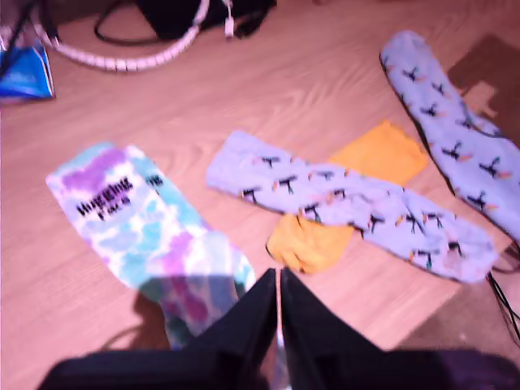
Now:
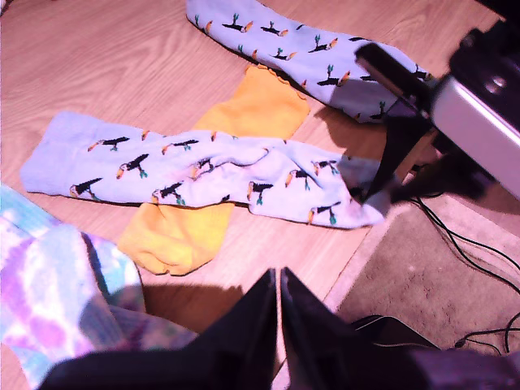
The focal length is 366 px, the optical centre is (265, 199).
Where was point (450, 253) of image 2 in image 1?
[507, 333]
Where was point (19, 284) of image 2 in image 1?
[182, 265]
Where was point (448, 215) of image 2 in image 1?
[515, 295]
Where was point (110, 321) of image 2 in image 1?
hidden
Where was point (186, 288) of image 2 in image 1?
hidden
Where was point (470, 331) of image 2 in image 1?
out of view
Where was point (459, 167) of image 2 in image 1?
out of view
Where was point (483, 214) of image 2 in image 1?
out of view
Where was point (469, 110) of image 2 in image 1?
out of view
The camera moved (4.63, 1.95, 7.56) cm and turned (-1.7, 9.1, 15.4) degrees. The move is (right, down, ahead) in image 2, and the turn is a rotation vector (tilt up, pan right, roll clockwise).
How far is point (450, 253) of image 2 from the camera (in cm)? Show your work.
Match in image 1: (507, 333)
Lens distortion: small
Without the rotation = (507, 333) rotated by (1.7, -9.1, -15.4) degrees = (452, 255)
Disparity in x = 452 − 450 = 2 px, too small to triangulate
Estimated depth ≈ 114.9 cm
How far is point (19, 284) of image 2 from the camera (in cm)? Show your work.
Match in image 1: (182, 265)
Lens distortion: small
Without the rotation = (182, 265) rotated by (1.7, -9.1, -15.4) degrees = (140, 285)
Disparity in x = 140 − 19 = 121 px
Pixels from centre = 140 − 265 = -125 px
Depth = (focal length × move right − pixels from centre × move ahead) ÷ disparity = (366 × 4.63 − (-125) × 7.56) ÷ 121 = (1694.58 − (-945)) ÷ 121 = 2639.58 ÷ 121 = 21.8 cm
